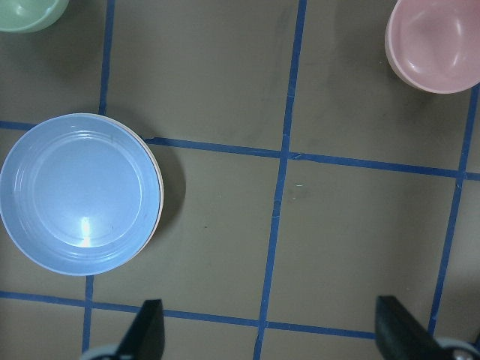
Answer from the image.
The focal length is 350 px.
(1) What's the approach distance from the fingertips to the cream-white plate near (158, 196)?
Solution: about 28.9 cm
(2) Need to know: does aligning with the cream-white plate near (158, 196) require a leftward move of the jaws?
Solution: yep
